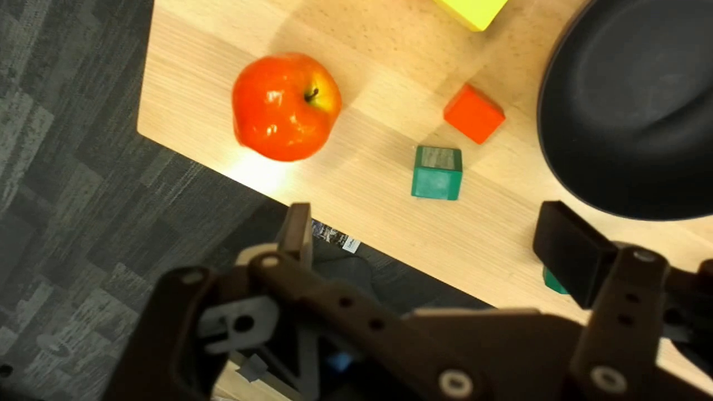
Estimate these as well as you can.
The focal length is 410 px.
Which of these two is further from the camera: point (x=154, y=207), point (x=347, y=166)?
Point (x=154, y=207)
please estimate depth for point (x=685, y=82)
~281 mm
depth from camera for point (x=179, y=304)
~94 mm
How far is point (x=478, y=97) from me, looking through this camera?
~296 mm
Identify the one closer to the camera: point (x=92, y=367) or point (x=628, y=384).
Point (x=628, y=384)
